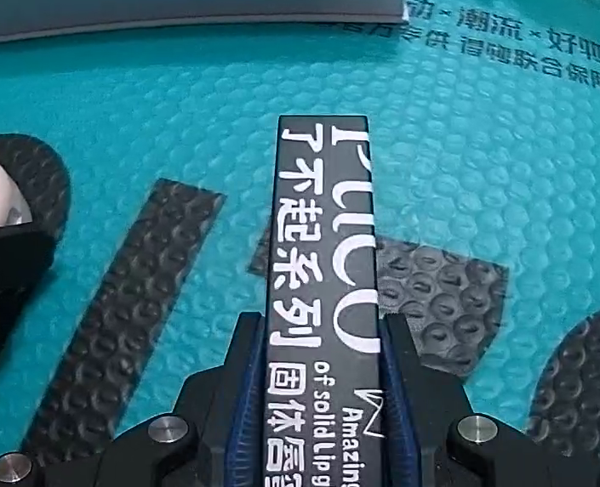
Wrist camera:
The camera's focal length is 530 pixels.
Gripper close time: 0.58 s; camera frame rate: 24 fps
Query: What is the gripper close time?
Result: The gripper close time is 0.58 s.
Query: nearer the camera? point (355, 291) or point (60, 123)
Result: point (355, 291)
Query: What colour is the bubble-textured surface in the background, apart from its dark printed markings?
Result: The bubble-textured surface is teal.
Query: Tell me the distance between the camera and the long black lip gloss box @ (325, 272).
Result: I'd say 11.8 cm.
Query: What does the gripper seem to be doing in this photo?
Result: It seems to be gripping a long, narrow printed box between its two jaws.
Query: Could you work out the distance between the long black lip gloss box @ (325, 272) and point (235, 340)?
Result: Somewhere around 2.6 cm.
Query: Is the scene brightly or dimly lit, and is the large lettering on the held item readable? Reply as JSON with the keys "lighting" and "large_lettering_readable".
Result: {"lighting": "bright", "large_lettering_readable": true}
